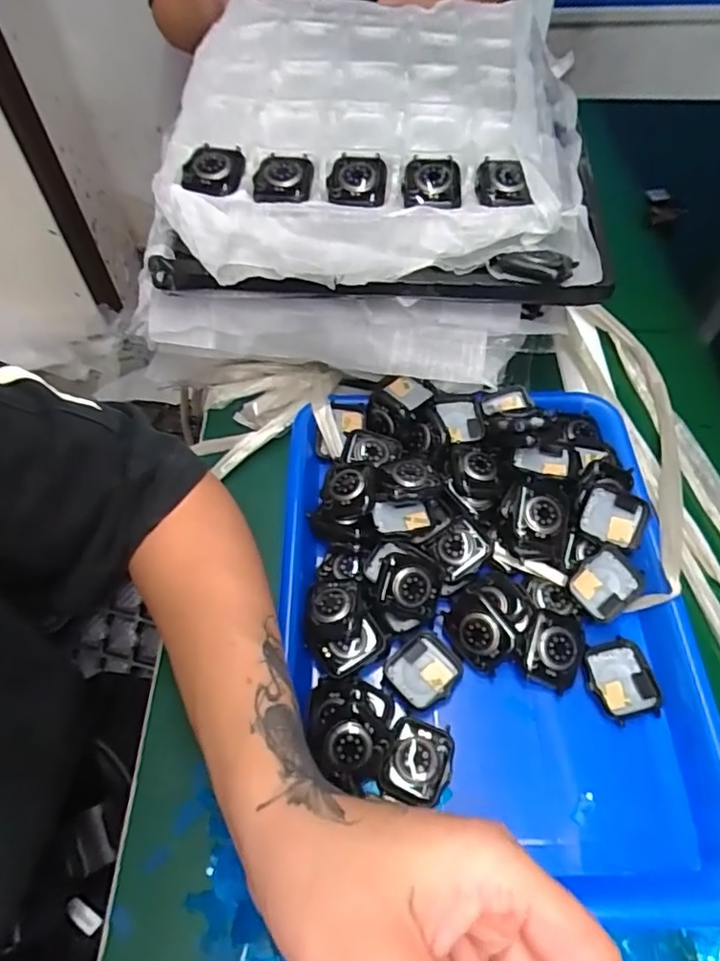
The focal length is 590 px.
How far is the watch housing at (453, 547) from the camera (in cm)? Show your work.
Edges: (444, 580), (489, 544)
Physical span ≈ 3.9 cm
Apparent span = √((489 - 444)² + (580 - 544)²) = 58 px
Depth = focal length × physical span / apparent span = 590 × 3.9 / 58 = 39.7 cm
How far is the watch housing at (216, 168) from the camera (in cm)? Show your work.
Edges: (182, 171), (244, 171)
Physical span ≈ 4.4 cm
Apparent span = 244 - 182 = 62 px
Depth = focal length × physical span / apparent span = 590 × 4.4 / 62 = 41.9 cm
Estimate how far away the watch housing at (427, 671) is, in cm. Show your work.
Edges: (399, 647), (448, 696)
Physical span ≈ 4.3 cm
Apparent span = √((448 - 399)² + (696 - 647)²) = 69 px
Depth = focal length × physical span / apparent span = 590 × 4.3 / 69 = 36.8 cm
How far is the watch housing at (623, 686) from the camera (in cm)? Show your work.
Edges: (598, 645), (622, 724)
Physical span ≈ 5.1 cm
Apparent span = √((622 - 598)² + (724 - 645)²) = 83 px
Depth = focal length × physical span / apparent span = 590 × 5.1 / 83 = 36.3 cm
